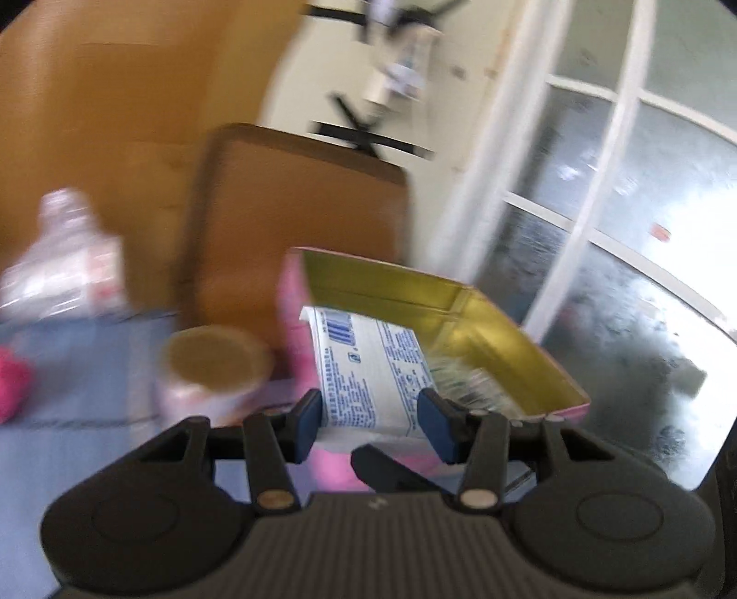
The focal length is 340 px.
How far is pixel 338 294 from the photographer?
47.1cm

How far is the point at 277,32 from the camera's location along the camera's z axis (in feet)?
0.979

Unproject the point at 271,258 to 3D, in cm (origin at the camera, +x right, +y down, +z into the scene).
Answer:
(-13.8, -7.5, 42.6)

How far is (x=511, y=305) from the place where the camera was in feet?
1.994

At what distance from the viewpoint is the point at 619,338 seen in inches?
16.96

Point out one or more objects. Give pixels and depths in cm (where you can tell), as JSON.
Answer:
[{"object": "tan lid", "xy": [213, 368], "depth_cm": 22.5}, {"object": "glass door", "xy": [621, 222]}, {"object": "clear plastic bag", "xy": [63, 272]}]

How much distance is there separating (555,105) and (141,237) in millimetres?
720

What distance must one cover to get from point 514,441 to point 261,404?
237mm

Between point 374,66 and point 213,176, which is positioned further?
point 374,66

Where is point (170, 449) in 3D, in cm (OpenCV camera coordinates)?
(-5.7, 3.6, 7.6)

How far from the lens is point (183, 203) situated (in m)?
0.351

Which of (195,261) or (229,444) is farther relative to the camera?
(195,261)

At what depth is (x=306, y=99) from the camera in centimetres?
38.3

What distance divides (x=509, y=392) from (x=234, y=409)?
35.9 cm

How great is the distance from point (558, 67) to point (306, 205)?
1.862 feet

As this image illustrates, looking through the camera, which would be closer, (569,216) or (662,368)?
(662,368)

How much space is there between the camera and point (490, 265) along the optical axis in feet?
2.138

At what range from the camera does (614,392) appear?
17.16 inches
